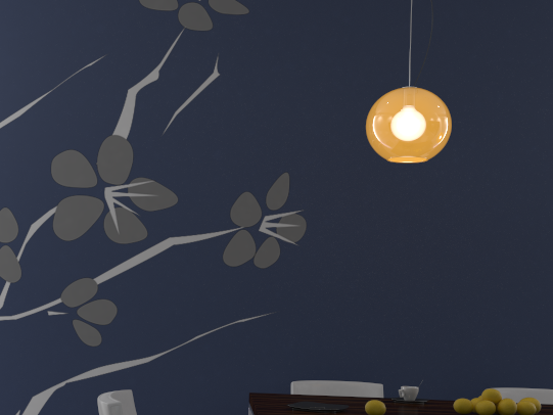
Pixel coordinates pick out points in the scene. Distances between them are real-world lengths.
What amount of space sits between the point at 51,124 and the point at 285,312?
1.80 m

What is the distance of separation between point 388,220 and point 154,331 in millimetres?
1543

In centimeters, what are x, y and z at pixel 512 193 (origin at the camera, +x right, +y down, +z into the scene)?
(139, -8, 556)

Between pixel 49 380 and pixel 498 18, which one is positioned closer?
pixel 49 380

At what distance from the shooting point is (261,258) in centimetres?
541

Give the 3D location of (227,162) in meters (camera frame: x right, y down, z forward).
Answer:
(-0.30, -0.27, 5.46)

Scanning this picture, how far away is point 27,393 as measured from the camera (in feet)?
17.2

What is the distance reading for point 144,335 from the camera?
531cm

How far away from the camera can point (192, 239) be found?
5.39 meters

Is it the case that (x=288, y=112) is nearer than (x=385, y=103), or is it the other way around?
(x=385, y=103)

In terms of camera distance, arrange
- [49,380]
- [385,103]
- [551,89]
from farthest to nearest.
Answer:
[551,89]
[49,380]
[385,103]

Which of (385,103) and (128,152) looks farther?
(128,152)

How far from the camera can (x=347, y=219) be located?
5.47 metres

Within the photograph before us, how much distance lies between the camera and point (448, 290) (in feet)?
18.0

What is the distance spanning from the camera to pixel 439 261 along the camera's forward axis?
5490 millimetres

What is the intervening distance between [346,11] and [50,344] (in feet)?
8.77

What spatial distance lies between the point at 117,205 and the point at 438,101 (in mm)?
2244

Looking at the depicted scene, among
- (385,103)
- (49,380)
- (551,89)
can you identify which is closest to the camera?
(385,103)

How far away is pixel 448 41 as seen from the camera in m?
5.63

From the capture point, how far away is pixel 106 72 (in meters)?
5.46

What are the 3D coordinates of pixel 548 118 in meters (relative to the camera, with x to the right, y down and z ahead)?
(1.61, -0.53, 5.62)

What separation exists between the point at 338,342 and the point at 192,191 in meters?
1.25

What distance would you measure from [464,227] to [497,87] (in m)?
0.86
